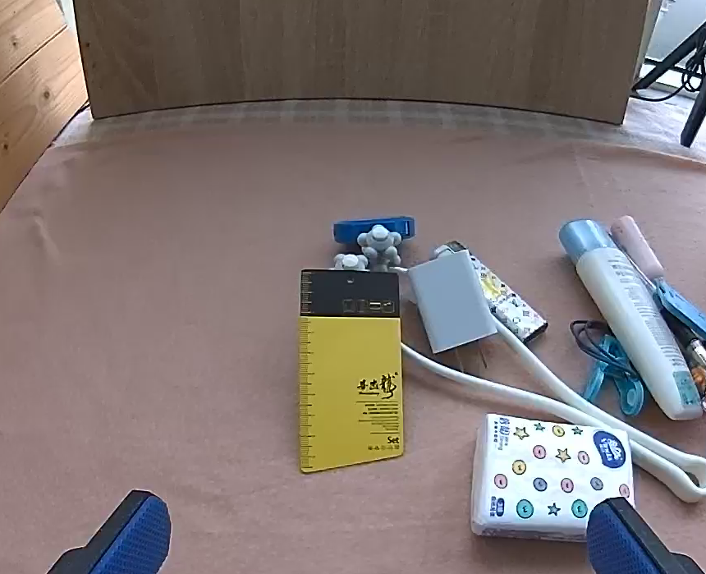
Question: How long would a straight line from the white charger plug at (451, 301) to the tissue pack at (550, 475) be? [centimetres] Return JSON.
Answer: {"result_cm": 10.2}

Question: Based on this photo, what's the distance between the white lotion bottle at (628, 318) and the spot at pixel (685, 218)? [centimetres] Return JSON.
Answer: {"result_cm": 18.5}

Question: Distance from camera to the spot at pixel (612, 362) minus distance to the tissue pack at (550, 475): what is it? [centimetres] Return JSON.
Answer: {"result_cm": 4.8}

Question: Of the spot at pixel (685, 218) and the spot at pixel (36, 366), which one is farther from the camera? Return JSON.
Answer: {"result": "spot at pixel (685, 218)"}

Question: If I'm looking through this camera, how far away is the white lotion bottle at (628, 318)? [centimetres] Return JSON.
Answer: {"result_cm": 25.1}

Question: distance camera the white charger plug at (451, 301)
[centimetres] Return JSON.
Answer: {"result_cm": 25.8}

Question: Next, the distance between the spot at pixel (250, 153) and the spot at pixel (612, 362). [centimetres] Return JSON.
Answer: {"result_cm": 31.5}

